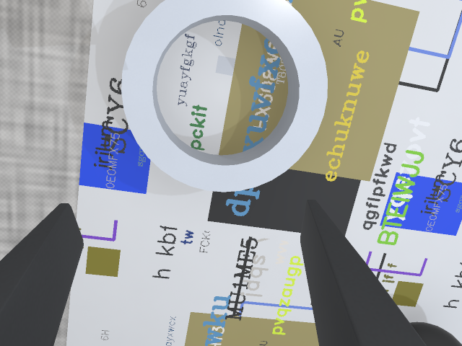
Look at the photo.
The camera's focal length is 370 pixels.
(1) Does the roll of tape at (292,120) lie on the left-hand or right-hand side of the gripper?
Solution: Right.
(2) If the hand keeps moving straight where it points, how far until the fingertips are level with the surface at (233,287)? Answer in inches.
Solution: Approx. 2.8 in.
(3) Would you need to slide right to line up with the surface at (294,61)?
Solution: Yes.
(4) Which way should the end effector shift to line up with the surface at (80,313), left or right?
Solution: Left.
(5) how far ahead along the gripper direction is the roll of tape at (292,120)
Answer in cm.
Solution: Approx. 9.6 cm.
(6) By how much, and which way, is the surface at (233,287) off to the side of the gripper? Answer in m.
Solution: 0.015 m to the right.
